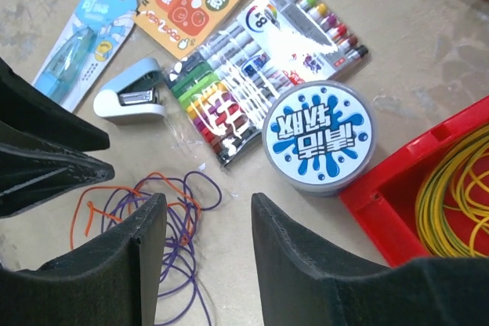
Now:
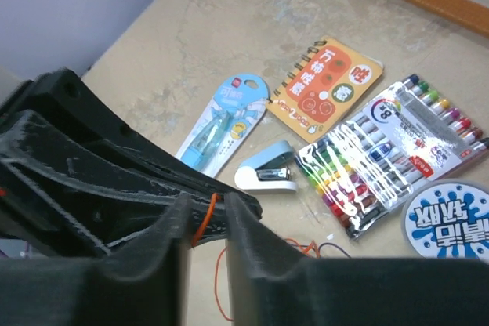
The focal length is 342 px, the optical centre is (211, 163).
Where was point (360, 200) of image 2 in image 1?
[232, 121]
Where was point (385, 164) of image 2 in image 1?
[259, 79]
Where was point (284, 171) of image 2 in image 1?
[150, 93]
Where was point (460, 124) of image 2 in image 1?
[336, 31]
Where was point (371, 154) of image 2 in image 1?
[245, 69]
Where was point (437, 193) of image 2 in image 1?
[301, 98]
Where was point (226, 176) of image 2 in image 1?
[90, 106]
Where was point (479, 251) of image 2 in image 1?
[340, 160]
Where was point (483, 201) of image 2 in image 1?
[346, 103]
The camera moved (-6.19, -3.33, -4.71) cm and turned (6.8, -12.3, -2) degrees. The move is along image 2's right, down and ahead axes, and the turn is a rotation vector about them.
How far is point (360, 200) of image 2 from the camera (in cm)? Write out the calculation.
In image 1: (232, 121)
Lens distortion: small
With the camera's turn undone = (232, 121) rotated by (-6.8, 12.3, 2) degrees = (308, 163)
Parallax in x = 308 - 360 = -52 px
Pixels from centre = 308 - 211 = 97 px
Depth = (focal length * move right - pixels from centre * move ahead) / parallax = (342 * (-6.19) - 97 * (-4.71)) / (-52) = (-2116.98 - (-456.87)) / (-52) = -1660.11 / (-52) = 31.9 cm
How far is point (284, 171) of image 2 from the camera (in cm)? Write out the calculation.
In image 1: (150, 93)
Lens distortion: small
With the camera's turn undone = (150, 93) rotated by (-6.8, 12.3, 2) degrees = (226, 135)
Parallax in x = 226 - 284 = -58 px
Pixels from centre = 226 - 211 = 15 px
Depth = (focal length * move right - pixels from centre * move ahead) / parallax = (342 * (-6.19) - 15 * (-4.71)) / (-58) = (-2116.98 - (-70.65)) / (-58) = -2046.33 / (-58) = 35.3 cm
